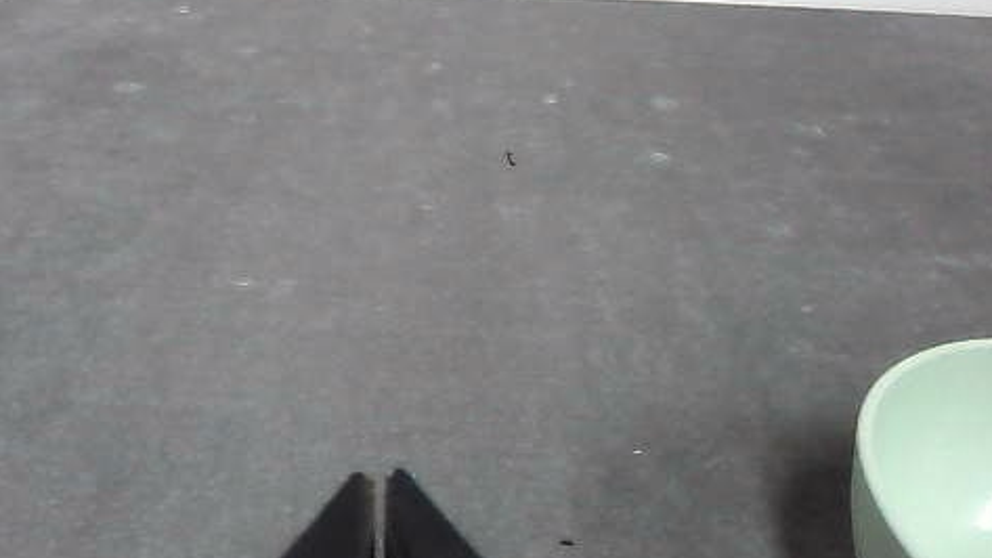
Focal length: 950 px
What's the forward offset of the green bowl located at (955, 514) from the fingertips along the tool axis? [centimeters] 12.0
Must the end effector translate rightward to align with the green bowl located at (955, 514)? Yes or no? Yes
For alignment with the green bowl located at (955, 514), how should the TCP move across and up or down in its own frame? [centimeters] 15.8 right, then 8.5 down
